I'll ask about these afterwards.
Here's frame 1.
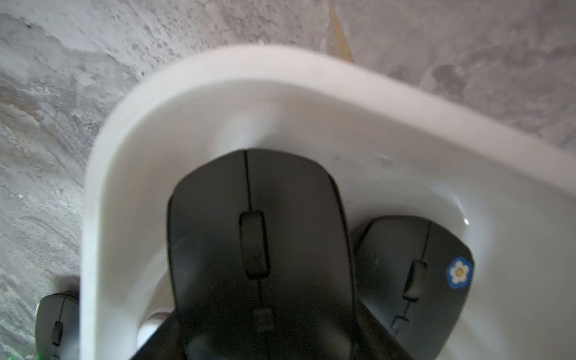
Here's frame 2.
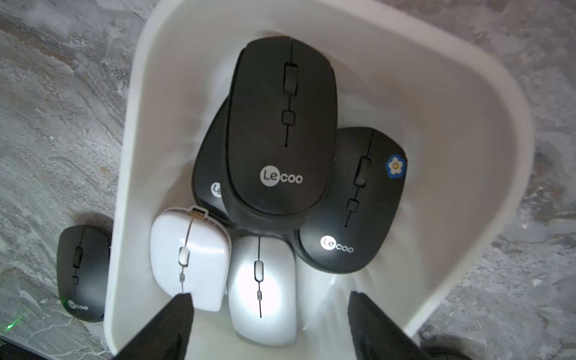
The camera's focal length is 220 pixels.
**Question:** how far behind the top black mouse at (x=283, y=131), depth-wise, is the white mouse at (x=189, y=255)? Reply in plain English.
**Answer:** By about 3.2 cm.

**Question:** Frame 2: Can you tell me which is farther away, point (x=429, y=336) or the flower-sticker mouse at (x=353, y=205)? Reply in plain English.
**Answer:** Point (x=429, y=336) is further away.

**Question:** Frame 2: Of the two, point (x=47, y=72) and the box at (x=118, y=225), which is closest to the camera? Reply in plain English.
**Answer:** The box at (x=118, y=225), it seems.

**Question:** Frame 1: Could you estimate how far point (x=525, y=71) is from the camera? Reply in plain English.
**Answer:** Depth: 9.4 cm.

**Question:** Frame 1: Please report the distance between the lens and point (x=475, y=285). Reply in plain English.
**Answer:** Depth: 11.0 cm.

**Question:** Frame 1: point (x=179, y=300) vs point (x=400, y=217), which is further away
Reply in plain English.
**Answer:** It's point (x=400, y=217).

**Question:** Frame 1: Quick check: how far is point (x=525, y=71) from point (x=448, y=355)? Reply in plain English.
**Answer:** approx 12.3 cm

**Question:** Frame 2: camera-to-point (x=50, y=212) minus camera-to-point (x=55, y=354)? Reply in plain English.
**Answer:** My estimate is -6.6 cm.

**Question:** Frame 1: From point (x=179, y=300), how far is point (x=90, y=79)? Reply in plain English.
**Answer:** I get 12.1 cm.

